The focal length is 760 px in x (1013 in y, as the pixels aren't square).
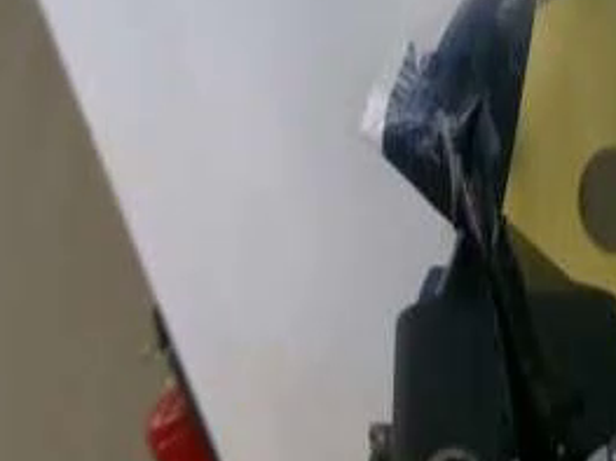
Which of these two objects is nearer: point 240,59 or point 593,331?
point 593,331

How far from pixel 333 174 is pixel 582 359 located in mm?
403

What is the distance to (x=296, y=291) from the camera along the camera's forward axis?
0.60m

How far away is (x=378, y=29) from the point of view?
422mm

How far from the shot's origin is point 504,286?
0.383 feet

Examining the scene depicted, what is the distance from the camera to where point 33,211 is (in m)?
2.14

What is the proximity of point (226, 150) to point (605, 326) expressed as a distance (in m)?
0.53

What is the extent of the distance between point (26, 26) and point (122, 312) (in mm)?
643

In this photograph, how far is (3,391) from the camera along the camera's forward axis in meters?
2.04

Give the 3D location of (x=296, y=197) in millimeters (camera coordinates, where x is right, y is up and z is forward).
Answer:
(-6, 18, 556)

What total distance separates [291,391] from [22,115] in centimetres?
171.3

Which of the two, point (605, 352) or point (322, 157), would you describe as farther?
point (322, 157)

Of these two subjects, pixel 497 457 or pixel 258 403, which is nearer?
pixel 497 457

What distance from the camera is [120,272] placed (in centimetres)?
219.0

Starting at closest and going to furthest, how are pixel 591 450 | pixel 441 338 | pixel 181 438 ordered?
1. pixel 591 450
2. pixel 441 338
3. pixel 181 438

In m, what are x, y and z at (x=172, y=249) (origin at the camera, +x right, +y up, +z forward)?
(-0.135, -0.014, 0.803)

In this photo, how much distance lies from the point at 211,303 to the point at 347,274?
0.26m

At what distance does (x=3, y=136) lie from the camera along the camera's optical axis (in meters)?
2.14

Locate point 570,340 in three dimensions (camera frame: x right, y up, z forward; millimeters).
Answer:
(39, -12, 108)

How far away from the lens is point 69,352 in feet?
6.92

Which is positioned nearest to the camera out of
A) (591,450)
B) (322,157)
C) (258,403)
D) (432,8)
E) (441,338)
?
(591,450)

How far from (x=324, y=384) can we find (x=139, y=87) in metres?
0.28

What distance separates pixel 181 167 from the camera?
0.72 m
